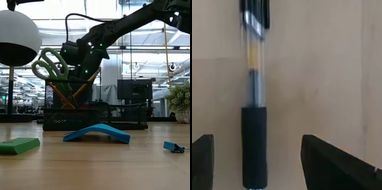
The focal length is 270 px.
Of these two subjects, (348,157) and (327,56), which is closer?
(348,157)

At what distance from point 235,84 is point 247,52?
0.054 ft

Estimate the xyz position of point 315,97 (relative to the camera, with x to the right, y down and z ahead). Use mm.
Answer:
(13, 1, 132)

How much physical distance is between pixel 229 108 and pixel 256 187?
0.038 m

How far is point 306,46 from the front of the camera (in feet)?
0.433

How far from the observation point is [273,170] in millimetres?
129

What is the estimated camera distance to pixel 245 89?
12.7 centimetres

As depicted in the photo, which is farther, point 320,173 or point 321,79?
point 321,79

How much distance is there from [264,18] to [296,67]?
27mm

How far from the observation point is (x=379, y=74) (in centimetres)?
13.7

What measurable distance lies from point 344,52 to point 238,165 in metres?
0.073

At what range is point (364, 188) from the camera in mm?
69

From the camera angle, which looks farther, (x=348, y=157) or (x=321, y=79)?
(x=321, y=79)

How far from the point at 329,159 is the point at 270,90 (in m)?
0.053

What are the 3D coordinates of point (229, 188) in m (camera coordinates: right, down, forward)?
(-0.028, 0.045, 0.125)

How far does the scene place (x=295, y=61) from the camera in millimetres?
131

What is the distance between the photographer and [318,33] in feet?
0.436

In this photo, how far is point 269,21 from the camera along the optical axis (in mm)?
128

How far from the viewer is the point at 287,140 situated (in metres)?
0.130

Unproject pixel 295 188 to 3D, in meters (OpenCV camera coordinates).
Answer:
(0.004, 0.045, 0.131)
